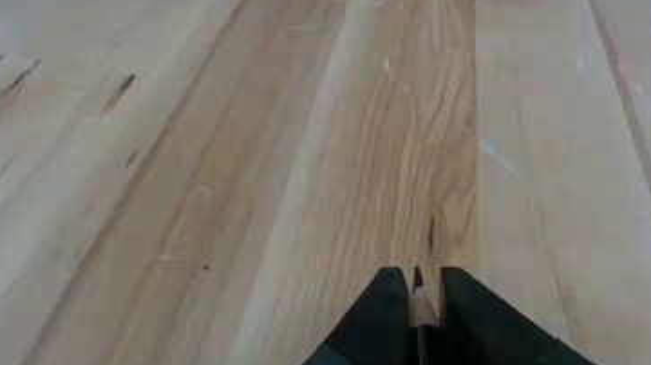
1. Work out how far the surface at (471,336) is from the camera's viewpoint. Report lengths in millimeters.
76 millimeters
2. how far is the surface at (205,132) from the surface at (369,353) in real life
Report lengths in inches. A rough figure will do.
4 inches
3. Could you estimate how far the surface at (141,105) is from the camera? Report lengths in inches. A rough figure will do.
7 inches
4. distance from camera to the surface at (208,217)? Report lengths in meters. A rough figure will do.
0.14 meters
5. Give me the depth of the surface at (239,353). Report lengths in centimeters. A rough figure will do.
12 centimeters
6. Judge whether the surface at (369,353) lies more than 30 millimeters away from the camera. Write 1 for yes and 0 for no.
1
